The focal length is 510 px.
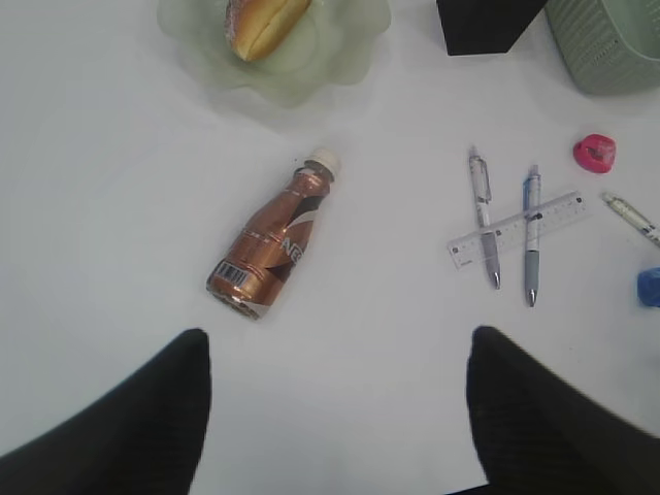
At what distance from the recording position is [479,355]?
111 millimetres

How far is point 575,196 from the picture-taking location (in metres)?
0.53

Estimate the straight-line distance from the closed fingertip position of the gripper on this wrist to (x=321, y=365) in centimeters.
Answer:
34.8

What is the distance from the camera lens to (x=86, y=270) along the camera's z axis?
0.45 metres

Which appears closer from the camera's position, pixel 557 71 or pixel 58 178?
pixel 58 178

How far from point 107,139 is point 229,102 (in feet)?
0.39

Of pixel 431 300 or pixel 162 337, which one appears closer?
pixel 162 337

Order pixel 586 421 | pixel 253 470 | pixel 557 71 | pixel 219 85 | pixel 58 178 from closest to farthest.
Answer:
pixel 586 421 → pixel 253 470 → pixel 58 178 → pixel 219 85 → pixel 557 71

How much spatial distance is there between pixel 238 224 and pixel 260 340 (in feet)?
0.36

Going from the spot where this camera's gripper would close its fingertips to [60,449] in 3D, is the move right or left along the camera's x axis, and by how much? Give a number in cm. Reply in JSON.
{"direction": "left", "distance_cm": 4.0}

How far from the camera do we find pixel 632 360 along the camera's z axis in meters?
0.50

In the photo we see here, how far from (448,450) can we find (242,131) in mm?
354

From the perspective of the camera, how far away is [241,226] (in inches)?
18.84

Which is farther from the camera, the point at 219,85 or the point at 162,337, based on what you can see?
the point at 219,85

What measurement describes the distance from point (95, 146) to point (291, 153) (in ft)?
0.60

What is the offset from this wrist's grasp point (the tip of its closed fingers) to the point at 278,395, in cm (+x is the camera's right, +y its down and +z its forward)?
(-4.8, 11.2, 32.5)

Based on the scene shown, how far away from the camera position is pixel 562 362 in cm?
49.0

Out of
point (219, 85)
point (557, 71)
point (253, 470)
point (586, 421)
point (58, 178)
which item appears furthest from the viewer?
point (557, 71)

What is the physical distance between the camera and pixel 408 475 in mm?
444

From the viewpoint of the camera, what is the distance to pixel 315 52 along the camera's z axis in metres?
0.54

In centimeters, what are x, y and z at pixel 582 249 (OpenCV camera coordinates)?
(25.7, 1.8, 52.3)

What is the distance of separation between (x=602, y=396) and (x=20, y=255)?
54.8 cm

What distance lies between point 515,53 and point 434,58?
95 mm

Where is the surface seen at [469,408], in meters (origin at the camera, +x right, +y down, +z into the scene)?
(0.032, 0.041, 0.119)

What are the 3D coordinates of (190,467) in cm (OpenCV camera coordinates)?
(-2.9, 4.9, 10.6)

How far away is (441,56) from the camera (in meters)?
0.56

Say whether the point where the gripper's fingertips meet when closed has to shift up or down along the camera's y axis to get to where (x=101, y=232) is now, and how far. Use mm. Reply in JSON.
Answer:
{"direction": "up", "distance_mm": 30}
